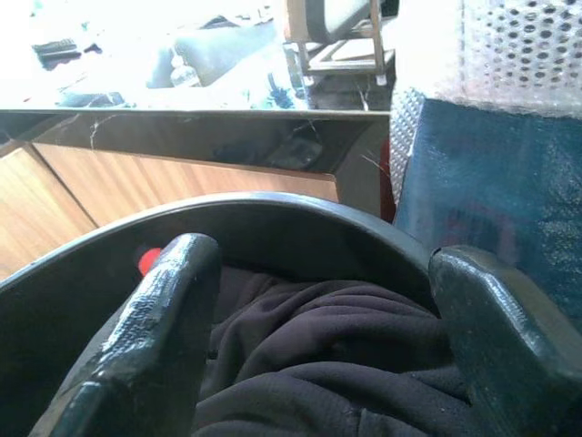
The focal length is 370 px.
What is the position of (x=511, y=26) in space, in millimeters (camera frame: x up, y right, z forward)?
(104, 118, 202)

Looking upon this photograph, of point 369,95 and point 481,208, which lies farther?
point 369,95

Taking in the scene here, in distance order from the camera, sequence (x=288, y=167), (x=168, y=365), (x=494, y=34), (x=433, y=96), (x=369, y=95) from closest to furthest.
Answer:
(x=168, y=365)
(x=494, y=34)
(x=433, y=96)
(x=369, y=95)
(x=288, y=167)

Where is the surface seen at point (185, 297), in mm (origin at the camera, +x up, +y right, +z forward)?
(-15, -21, 71)

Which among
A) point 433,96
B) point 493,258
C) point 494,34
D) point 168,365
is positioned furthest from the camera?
point 433,96

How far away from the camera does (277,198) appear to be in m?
0.208

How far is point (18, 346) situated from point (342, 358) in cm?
20.4

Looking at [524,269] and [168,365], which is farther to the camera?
[524,269]

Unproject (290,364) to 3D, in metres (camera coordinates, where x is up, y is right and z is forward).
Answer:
(-0.057, -0.002, 0.143)

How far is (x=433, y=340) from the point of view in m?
0.115

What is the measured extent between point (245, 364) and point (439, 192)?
251 mm

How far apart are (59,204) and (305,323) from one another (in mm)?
1229

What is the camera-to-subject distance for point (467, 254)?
0.289 ft

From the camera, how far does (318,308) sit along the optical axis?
0.157m

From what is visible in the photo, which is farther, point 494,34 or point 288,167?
point 288,167

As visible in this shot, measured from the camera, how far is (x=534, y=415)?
0.062m

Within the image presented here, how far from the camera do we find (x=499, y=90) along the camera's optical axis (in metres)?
0.230

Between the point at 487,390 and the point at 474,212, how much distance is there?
10.49 inches

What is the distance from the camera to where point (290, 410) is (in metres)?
0.113

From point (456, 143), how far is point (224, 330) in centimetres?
22.5

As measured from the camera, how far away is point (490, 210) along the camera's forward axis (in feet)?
0.987

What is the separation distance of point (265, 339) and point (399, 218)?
12.98 inches

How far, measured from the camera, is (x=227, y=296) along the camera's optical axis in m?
0.208
